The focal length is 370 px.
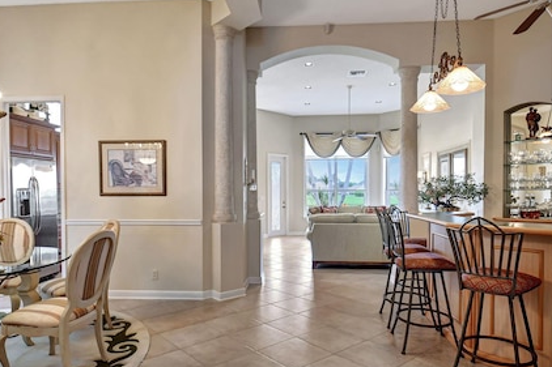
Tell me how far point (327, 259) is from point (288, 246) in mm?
2603

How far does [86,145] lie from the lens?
442cm

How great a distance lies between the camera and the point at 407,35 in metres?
5.06

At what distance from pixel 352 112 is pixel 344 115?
0.96ft

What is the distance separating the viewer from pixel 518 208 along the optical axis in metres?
4.90

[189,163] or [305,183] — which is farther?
[305,183]

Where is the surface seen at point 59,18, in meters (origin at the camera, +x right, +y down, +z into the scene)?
(-2.50, -1.89, 4.50)

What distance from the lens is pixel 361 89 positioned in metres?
8.24

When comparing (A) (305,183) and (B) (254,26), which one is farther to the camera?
(A) (305,183)

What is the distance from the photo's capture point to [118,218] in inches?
172

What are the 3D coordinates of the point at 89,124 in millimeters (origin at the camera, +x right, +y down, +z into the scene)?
(-2170, -670, 4430)

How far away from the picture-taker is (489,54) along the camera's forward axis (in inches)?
196

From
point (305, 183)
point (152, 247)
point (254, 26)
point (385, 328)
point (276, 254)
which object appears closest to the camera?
point (385, 328)

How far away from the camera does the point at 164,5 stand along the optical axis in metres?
4.45

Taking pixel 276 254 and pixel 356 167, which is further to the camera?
pixel 356 167

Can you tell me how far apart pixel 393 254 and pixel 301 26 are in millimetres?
3311

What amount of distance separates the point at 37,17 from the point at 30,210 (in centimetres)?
240

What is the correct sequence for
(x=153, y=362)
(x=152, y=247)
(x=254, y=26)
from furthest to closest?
1. (x=254, y=26)
2. (x=152, y=247)
3. (x=153, y=362)

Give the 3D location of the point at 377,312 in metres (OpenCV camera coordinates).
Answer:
(1.05, 1.35, 3.76)

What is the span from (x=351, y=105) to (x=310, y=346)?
756cm

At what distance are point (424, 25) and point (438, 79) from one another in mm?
2054

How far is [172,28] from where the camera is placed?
4.43m

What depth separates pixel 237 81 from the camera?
4.73 metres
